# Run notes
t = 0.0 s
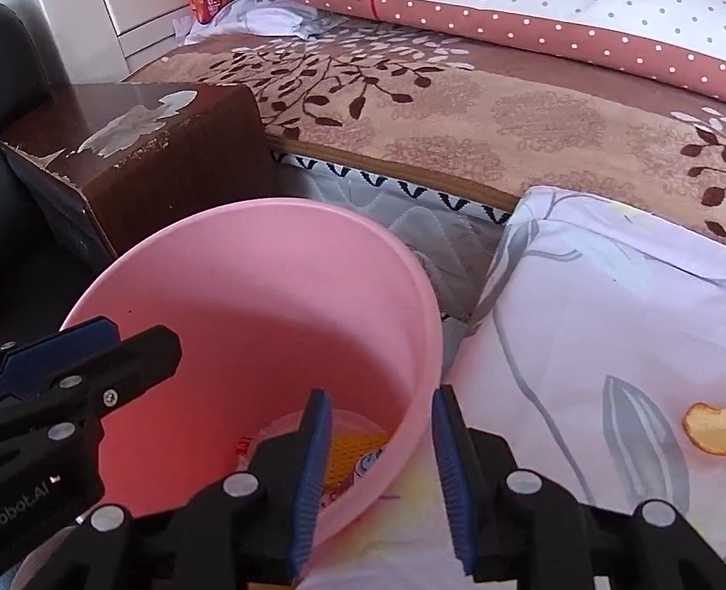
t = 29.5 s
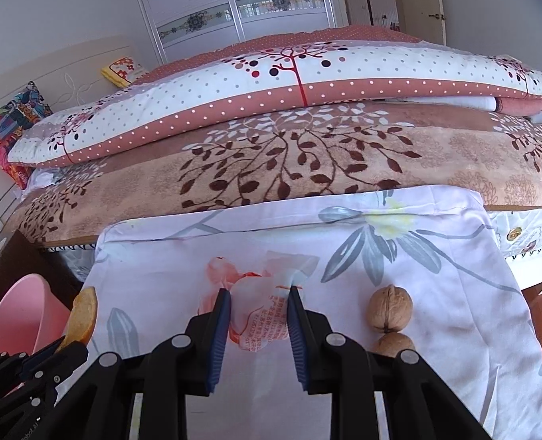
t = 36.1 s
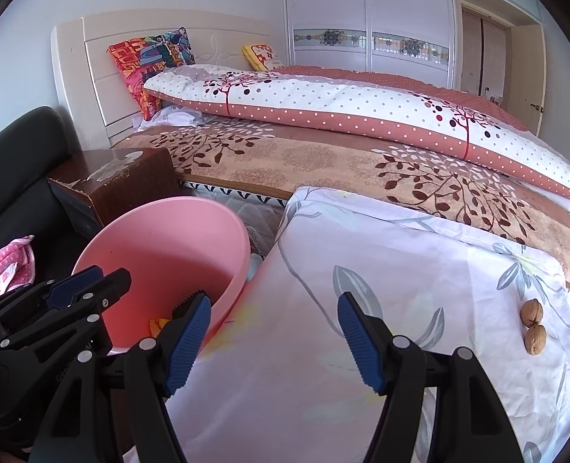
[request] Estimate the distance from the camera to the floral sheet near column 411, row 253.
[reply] 248 millimetres
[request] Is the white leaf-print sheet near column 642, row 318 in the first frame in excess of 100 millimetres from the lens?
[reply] yes
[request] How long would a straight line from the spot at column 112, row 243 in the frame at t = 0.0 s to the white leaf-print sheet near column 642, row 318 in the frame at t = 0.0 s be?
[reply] 364 millimetres
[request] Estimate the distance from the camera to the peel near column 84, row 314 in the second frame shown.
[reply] 135 millimetres
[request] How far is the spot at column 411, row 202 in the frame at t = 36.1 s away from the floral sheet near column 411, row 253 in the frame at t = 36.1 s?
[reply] 111 millimetres
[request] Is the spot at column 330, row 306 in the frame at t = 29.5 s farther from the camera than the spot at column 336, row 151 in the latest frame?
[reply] no
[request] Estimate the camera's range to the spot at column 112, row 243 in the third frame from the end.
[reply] 305 millimetres
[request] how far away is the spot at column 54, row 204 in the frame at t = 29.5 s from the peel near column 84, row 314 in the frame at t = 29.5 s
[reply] 508 millimetres
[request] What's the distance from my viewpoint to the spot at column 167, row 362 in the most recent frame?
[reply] 65 millimetres
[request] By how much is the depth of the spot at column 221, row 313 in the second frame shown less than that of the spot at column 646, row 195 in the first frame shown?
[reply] 181 millimetres
